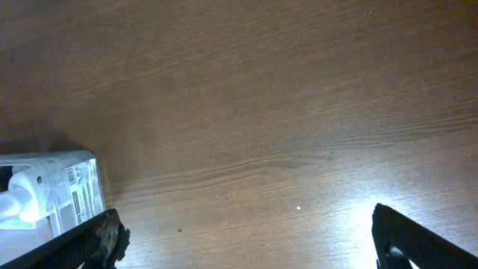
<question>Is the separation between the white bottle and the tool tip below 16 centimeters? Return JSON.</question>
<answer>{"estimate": false}</answer>
